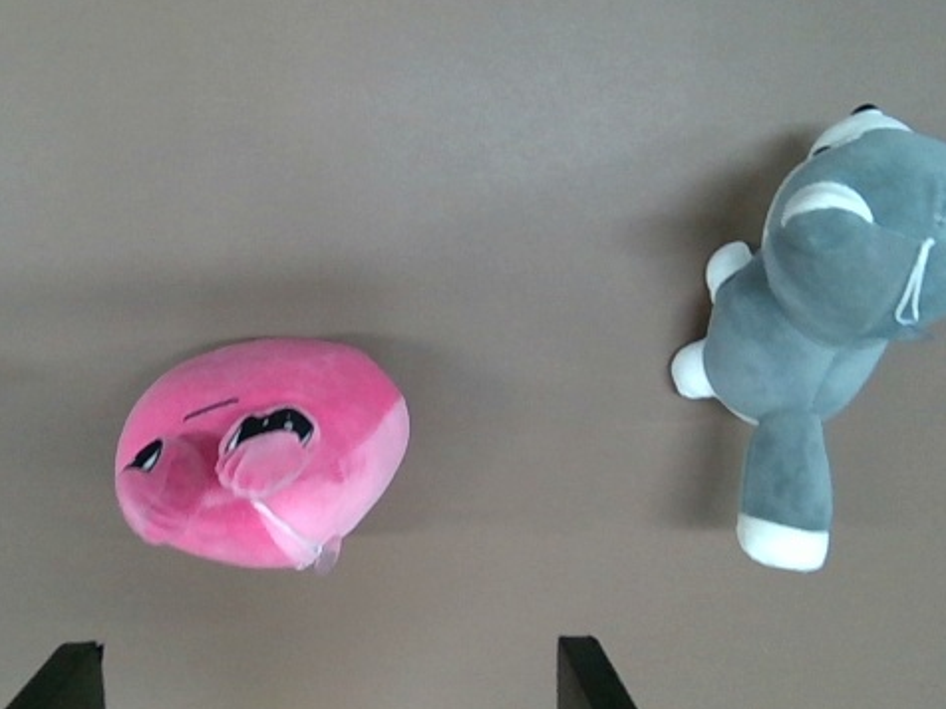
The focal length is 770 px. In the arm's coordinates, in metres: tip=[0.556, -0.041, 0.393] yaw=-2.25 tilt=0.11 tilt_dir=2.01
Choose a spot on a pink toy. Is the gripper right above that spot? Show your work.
Pink toy: at (261, 449)
Spot straight below the gripper: (389, 334)
Gap right in the picture ≈ -0.058 m
Gap up in the picture ≈ -0.026 m
Picture right, in the arm's axes = (cos(yaw), sin(yaw)) = (cos(-2.25), sin(-2.25)) = (-0.628, -0.778)
Picture up, in the arm's axes = (-sin(yaw), cos(yaw)) = (0.778, -0.628)
Move = gap right × picture right + gap up × picture up = -0.058 × (-0.628, -0.778) + (-0.026) × (0.778, -0.628) = (0.016, 0.061) m
New position = tip + move = (0.556, -0.041) + (0.016, 0.061) = (0.572, 0.020) m
Distance to move = √(0.016² + 0.061²) = 0.063 m
Lined up (within 0.02 m)? 0.063 ≥ 0.02, so no
